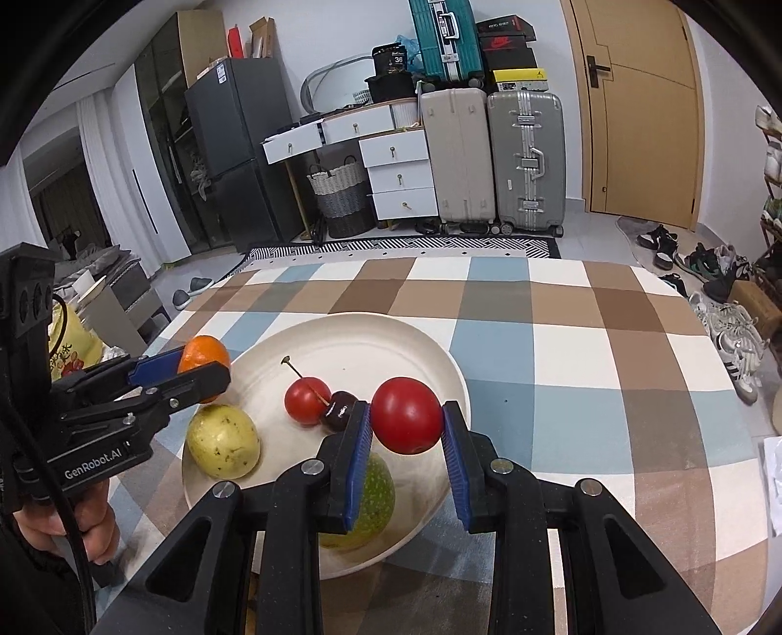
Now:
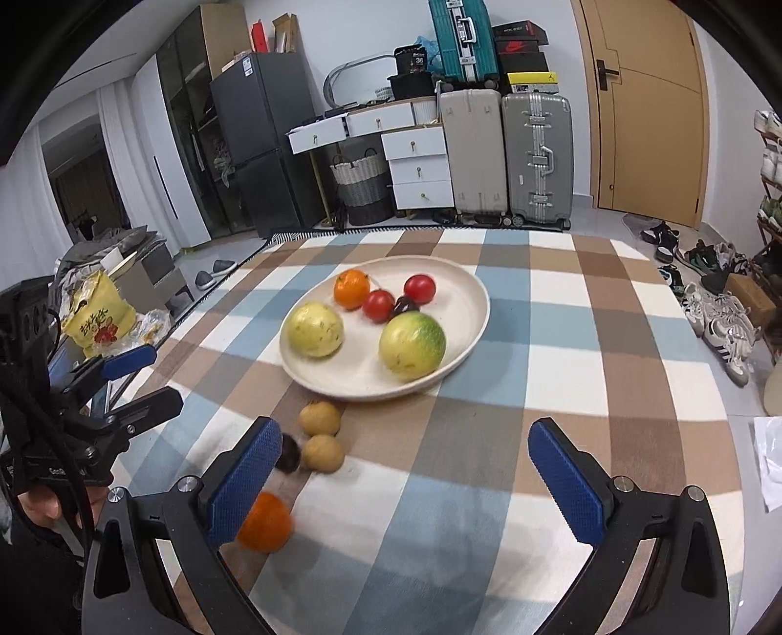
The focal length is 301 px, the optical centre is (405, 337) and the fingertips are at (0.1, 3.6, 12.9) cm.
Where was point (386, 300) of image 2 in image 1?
[315, 397]
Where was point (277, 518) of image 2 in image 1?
out of view
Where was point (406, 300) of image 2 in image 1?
[344, 399]
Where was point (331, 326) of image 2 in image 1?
[231, 453]
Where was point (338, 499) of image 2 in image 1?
out of view
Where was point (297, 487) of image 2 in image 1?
out of view
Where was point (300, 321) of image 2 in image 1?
[195, 439]
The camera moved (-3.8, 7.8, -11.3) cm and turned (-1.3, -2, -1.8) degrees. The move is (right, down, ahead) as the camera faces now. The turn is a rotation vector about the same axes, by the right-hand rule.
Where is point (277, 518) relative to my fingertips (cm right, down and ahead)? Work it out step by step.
Same point in image 1: out of view, so can't triangulate
Estimated depth ≈ 16.2 cm
Right of the camera ≈ -8.6 cm
Down from the camera ≈ 12.2 cm
Offset = (right, down, depth) − fingertips = (-8.6, 12.2, 16.2) − (0.1, 3.6, 12.9) = (-8.7, 8.6, 3.3) cm
Between the fingers? no
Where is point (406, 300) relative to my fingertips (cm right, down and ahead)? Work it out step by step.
Same point in image 1: (344, 399)
Lens distortion: small
With the camera's turn undone = (344, 399) rotated by (1.3, 2, 1.8) degrees = (353, 390)
Shift in y = 390 − 300 = 90 px
Pixels from centre = 390 − 337 = 53 px
Depth = (focal length × move down − pixels from centre × move ahead) ÷ shift = (301 × 7.8 − 53 × (-11.3)) ÷ 90 = (2347.8 − (-598.9)) ÷ 90 = 2946.7 ÷ 90 = 32.7 cm
Right of the camera = (x − centre x) × depth ÷ focal length = (406 − 405) × 32.7 ÷ 301 = 0.1 cm
Down from the camera = (y − centre y) × depth ÷ focal length = (300 − 337) × 32.7 ÷ 301 = -4.0 cm
Offset = (right, down, depth) − fingertips = (0.1, -4.0, 32.7) − (0.1, 3.6, 12.9) = (0.0, -7.6, 19.8) cm
Between the fingers? no
